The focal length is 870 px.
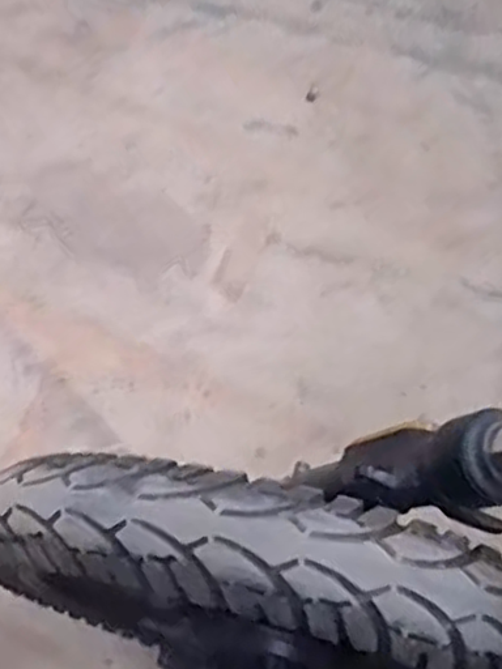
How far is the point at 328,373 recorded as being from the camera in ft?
2.631

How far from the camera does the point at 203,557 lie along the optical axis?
371 mm

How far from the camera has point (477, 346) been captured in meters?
0.833

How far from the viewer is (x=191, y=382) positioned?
0.778m

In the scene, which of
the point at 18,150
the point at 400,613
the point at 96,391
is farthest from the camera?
the point at 18,150

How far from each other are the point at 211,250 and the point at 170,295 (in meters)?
0.069

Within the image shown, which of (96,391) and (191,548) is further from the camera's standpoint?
(96,391)

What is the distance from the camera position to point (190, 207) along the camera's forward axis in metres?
0.873

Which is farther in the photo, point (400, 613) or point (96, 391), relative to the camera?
point (96, 391)

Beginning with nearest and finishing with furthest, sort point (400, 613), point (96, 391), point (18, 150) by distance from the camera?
point (400, 613) → point (96, 391) → point (18, 150)

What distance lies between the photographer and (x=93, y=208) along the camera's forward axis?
84.8 cm

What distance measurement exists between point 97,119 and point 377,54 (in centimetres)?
31.4

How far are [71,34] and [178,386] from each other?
0.424 metres

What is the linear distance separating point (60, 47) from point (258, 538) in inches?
27.95

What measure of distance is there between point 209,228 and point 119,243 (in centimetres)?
9.3

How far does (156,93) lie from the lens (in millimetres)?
915

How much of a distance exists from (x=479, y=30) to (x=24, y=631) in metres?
0.783

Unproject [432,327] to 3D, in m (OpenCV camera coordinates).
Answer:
(0.166, -0.006, 0.842)

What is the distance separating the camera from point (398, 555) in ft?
1.228

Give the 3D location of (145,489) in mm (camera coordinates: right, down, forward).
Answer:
(-48, 71, 390)

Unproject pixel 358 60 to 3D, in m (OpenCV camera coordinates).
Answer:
(0.112, -0.294, 0.966)

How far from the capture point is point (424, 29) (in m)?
0.989
